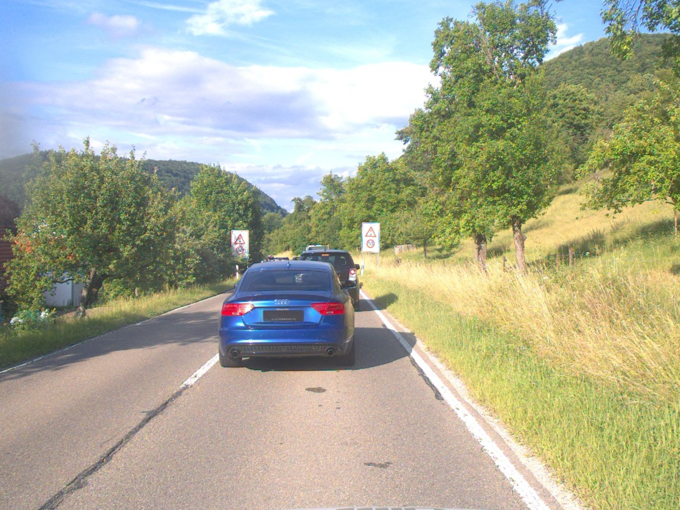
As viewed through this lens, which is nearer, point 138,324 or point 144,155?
point 138,324

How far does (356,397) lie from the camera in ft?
24.5

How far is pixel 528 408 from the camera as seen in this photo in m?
6.29

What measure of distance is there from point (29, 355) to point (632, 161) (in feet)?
61.5

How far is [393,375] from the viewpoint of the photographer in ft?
28.2

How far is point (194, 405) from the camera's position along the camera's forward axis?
7.11m

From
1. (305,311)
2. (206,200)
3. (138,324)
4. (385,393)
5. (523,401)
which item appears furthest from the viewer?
(206,200)

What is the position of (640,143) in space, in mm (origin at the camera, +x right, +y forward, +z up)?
(8937, 20414, 3181)

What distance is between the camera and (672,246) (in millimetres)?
19099

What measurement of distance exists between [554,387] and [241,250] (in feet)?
149

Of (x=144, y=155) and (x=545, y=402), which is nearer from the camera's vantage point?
(x=545, y=402)

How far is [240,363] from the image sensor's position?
9082 mm

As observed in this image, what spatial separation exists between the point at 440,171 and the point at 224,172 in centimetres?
3486

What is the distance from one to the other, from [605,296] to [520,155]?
1246 cm

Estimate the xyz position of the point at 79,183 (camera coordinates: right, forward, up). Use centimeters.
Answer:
(-936, 2512, 246)

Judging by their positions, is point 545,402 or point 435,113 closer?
point 545,402

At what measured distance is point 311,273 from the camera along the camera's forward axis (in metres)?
8.62

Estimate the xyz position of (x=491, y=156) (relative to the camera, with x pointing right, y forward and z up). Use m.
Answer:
(4.46, 20.26, 2.76)

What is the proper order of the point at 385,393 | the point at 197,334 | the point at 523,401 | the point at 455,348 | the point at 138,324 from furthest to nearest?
the point at 138,324 > the point at 197,334 > the point at 455,348 > the point at 385,393 > the point at 523,401

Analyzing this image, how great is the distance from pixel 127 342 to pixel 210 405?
608 cm

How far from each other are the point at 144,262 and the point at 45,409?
66.3ft

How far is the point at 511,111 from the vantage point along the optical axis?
2155 cm

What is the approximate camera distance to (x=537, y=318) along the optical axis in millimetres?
10266
